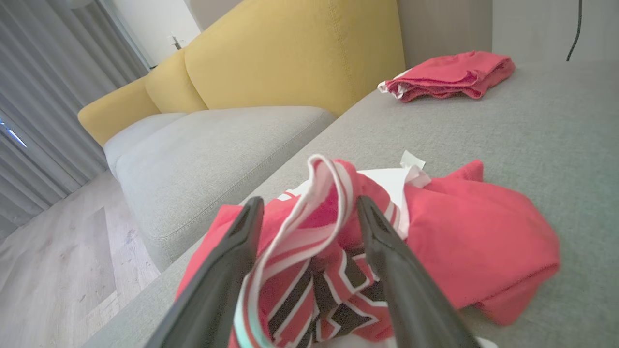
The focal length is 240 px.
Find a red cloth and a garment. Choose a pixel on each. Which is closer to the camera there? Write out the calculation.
Red cloth: at (465, 73), depth ≈ 31.6 cm
Garment: at (482, 240), depth ≈ 13.4 cm
Compare the depths: 13.4 < 31.6
Closer: garment
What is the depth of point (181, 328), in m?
0.055
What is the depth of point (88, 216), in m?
1.707
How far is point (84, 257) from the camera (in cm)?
122.4
